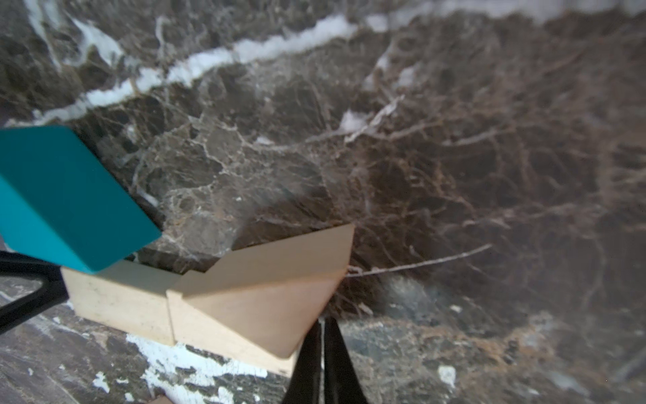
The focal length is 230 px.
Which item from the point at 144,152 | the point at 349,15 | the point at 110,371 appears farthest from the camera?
the point at 110,371

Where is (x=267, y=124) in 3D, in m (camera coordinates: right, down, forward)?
(-0.019, -0.026, 0.081)

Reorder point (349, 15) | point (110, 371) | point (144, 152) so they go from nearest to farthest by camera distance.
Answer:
point (349, 15) → point (144, 152) → point (110, 371)

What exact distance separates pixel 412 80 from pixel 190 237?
0.353ft

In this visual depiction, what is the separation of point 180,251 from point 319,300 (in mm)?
80

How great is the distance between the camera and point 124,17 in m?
0.08

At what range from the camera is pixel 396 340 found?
0.10 metres

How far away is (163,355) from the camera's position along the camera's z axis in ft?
0.46

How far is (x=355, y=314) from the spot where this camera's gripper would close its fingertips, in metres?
0.02

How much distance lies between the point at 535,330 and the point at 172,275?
154 mm

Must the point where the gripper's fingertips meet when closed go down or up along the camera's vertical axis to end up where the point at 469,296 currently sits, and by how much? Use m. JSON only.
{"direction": "up", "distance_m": 0.018}

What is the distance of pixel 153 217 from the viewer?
10.5 cm

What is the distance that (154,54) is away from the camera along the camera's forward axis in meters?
0.08

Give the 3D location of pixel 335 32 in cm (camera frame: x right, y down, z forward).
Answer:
(0.5, -4.8, 6.8)

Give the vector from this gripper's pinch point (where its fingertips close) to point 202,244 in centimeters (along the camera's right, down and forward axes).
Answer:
(-5.5, -3.3, 1.0)

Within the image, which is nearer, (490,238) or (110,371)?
(490,238)

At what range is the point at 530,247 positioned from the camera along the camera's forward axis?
7.5cm

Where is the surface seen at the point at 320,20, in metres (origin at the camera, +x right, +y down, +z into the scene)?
(0.000, -0.051, 0.068)

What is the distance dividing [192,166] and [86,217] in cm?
4.2

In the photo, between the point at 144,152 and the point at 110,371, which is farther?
the point at 110,371

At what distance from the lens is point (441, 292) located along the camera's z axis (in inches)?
3.45

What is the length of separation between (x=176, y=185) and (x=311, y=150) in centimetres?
6.2

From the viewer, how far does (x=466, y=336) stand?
92 mm

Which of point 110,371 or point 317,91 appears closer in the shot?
point 317,91

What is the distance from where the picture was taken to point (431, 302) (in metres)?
0.09

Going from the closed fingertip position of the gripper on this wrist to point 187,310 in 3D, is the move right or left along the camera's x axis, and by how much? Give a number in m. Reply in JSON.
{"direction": "left", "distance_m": 0.058}

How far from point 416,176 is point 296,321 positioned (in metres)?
0.06
